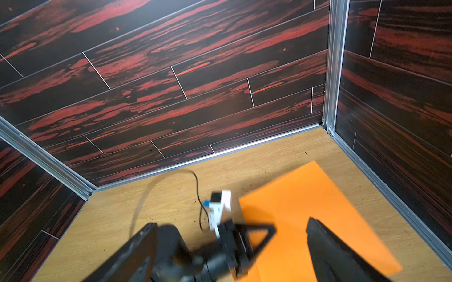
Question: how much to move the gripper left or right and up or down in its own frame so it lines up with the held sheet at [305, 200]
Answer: 16cm to the right, 17cm down

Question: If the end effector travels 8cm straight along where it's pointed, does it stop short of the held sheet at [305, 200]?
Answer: yes

